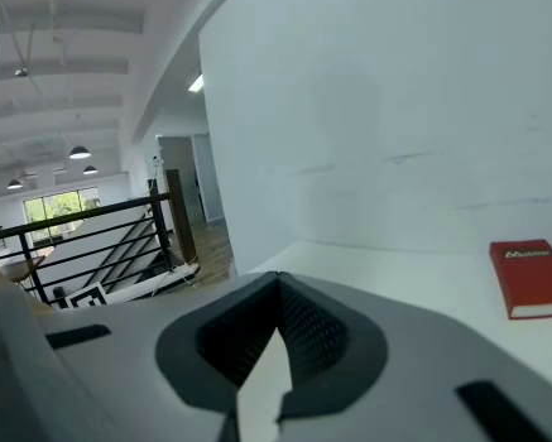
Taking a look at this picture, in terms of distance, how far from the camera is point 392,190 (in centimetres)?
50.1

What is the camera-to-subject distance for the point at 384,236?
0.56 m

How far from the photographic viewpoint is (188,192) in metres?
4.52

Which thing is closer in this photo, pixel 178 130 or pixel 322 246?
pixel 322 246

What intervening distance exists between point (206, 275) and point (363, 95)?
2315 mm

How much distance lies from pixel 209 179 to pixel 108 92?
323.8 cm

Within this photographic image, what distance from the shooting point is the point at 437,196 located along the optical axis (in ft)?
1.39

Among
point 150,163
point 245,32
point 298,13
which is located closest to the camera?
point 298,13

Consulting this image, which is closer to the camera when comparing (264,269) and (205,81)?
(264,269)

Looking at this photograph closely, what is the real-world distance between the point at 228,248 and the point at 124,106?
3710 mm

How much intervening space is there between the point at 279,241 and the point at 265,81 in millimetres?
715

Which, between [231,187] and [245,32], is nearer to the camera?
[245,32]

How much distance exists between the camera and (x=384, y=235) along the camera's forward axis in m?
0.56

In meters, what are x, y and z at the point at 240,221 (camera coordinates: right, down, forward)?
(-0.199, 0.006, 1.079)

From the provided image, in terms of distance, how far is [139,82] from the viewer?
72.06 inches

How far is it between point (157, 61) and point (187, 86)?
178.1cm

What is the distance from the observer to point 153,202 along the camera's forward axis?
1.90 metres

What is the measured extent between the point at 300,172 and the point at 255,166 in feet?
0.83

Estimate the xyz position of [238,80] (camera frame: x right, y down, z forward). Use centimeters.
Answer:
(-18.8, -67.2, 75.7)

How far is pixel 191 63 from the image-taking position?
120.1 centimetres

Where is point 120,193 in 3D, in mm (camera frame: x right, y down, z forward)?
(-4223, -571, 4345)

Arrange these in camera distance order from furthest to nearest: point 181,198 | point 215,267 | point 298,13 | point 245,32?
point 215,267 > point 181,198 > point 245,32 > point 298,13

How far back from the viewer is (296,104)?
0.61 metres
